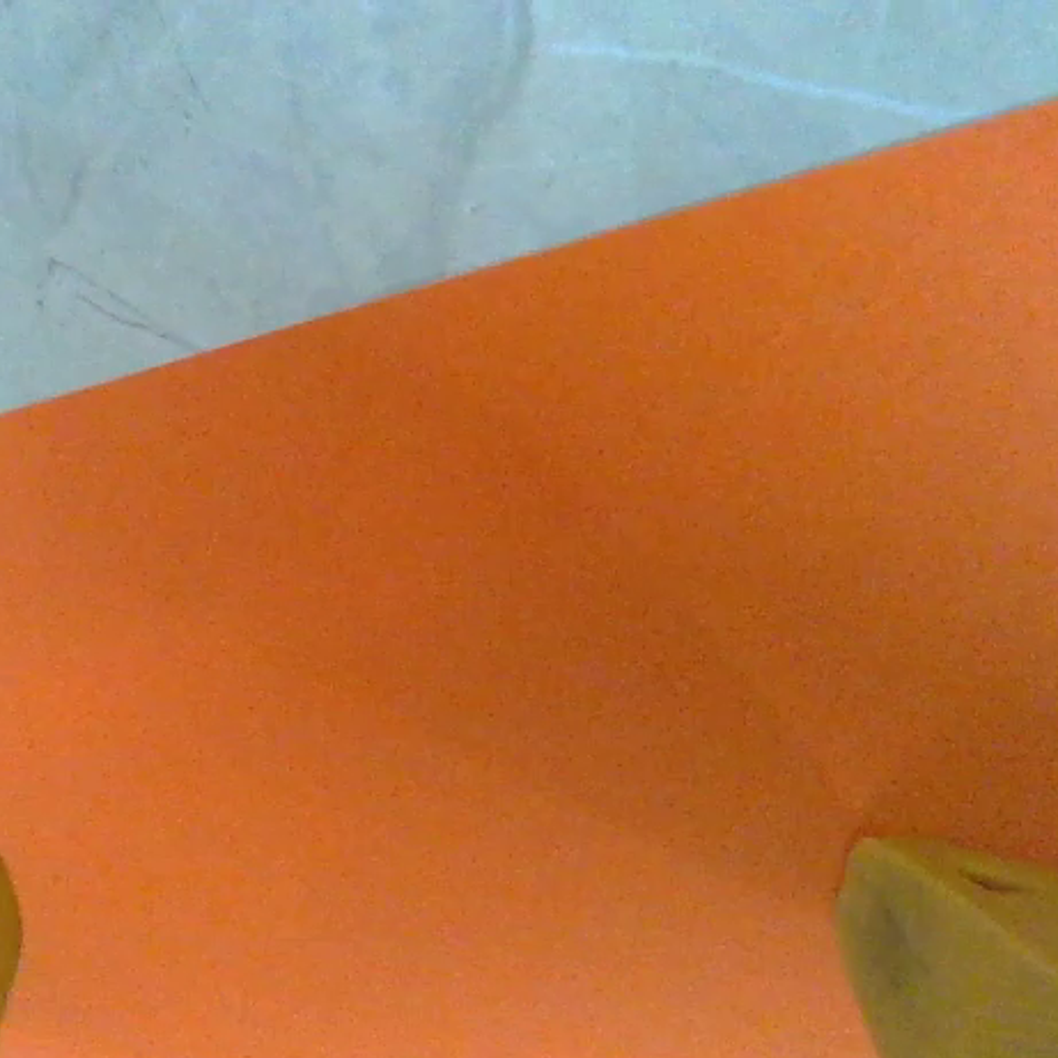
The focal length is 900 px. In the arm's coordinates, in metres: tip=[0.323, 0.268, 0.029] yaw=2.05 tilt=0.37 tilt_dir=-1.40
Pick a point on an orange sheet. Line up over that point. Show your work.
Orange sheet: pixel (425, 678)
Going straight down, the gripper lands at: (471, 808)
Error right in the image ≈ -0.006 m
Error up in the image ≈ 0.018 m
Image right, in the arm's axes = (cos(yaw), sin(yaw)) = (cos(2.05), sin(2.05)) = (-0.461, 0.887)
Image up, in the arm's axes = (-sin(yaw), cos(yaw)) = (-0.887, -0.461)
Move = error right × image right + error up × image up = -0.006 × (-0.461, 0.887) + 0.018 × (-0.887, -0.461) = (-0.013, -0.014) m
Target = tip + move = (0.323, 0.268) + (-0.013, -0.014) = (0.310, 0.254) m
Distance to move = √((-0.013)² + (-0.014)²) = 0.019 m
Lined up before moving (within 0.02 m)? 0.019 < 0.02, so yes
